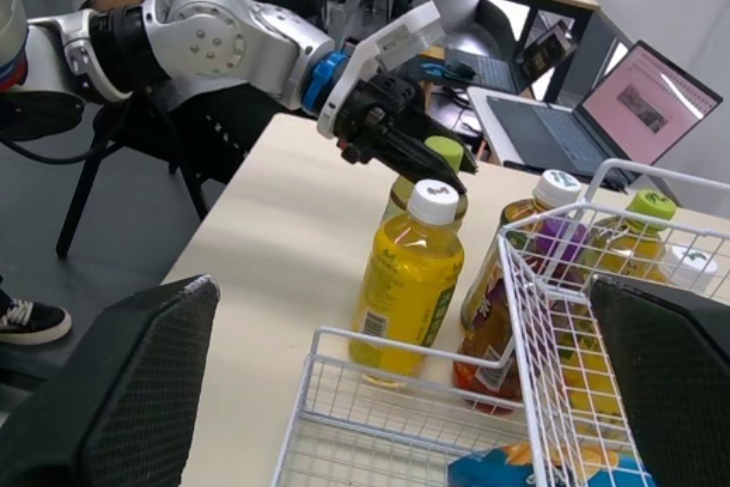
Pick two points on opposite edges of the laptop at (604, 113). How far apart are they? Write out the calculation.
True size ~ 39.6 cm
Opposite edges: (492, 146), (705, 85)
Size in pixels = sqrt((705 - 492)**2 + (146 - 85)**2) = 222 px
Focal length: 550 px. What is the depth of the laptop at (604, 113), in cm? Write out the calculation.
Depth = focal length * true size / size in pixels = 550 * 39.6 / 222 = 98.1 cm
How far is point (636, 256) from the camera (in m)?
0.371
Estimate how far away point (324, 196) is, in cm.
58.3
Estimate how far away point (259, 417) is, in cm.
35.5
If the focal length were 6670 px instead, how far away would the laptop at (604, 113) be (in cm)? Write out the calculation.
Depth = focal length * true size / size in pixels = 6670 * 39.6 / 222 = 1189.8 cm
